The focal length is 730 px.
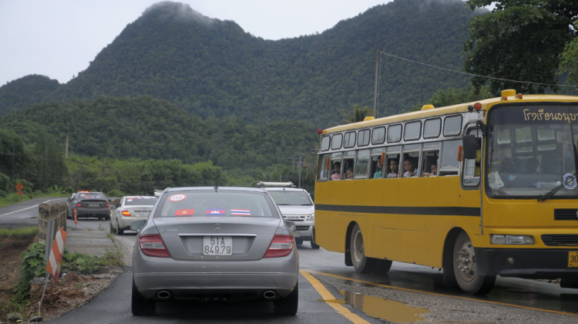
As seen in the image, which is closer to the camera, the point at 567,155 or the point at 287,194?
the point at 567,155

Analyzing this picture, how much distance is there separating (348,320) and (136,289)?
2.24m

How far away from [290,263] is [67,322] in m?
2.37

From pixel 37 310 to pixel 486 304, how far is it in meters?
5.41

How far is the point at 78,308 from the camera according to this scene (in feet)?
28.3

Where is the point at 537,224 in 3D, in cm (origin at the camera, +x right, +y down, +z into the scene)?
(317, 79, 934)

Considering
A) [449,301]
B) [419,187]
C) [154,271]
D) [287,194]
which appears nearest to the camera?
[154,271]

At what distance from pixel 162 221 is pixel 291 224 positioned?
1.72 meters

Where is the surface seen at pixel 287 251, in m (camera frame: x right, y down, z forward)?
(-0.01, 0.92, 7.57)

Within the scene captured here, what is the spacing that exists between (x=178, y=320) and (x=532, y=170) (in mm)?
4993

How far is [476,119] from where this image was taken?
10.2m

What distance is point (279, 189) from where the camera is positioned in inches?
886

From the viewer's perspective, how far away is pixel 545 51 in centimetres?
2269

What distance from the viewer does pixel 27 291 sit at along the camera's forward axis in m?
10.9

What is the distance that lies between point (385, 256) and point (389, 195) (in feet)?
3.43

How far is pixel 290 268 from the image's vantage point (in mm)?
7473

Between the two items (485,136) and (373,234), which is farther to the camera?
(373,234)

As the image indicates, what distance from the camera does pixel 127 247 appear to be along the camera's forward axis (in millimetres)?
19375

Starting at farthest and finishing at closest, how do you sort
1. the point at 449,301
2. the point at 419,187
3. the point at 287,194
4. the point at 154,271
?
the point at 287,194 → the point at 419,187 → the point at 449,301 → the point at 154,271

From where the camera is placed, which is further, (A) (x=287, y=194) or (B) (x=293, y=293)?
(A) (x=287, y=194)

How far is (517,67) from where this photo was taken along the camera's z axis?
2295 cm

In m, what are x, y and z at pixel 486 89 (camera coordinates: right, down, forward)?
(6.51, -2.37, 24.11)

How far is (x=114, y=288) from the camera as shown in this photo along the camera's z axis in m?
10.6
